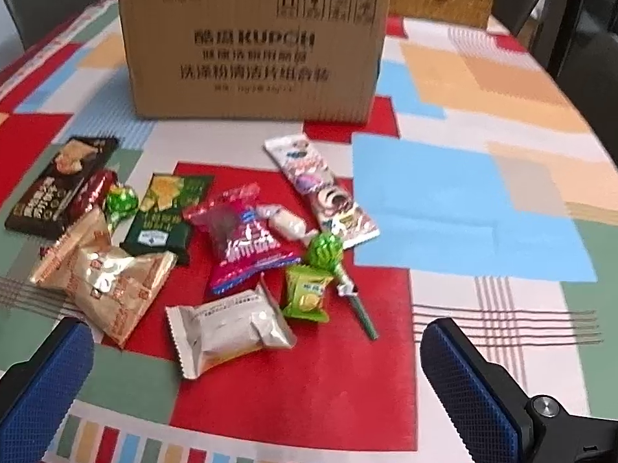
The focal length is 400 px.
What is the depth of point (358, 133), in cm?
37.9
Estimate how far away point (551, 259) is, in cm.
26.4
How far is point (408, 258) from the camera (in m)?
0.270
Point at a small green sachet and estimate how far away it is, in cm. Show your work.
Pixel: (307, 293)
Edge pixels: (285, 290), (324, 295)
Size in the image = √((324 - 285)² + (295 - 290)²) = 39 px
Physical size ≈ 2.4 cm
Depth = focal length × physical size / size in the image = 400 × 2.4 / 39 = 24.6 cm
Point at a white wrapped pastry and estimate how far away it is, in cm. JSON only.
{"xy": [229, 332], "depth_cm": 20.7}
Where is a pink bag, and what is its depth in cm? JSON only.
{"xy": [242, 245], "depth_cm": 25.0}
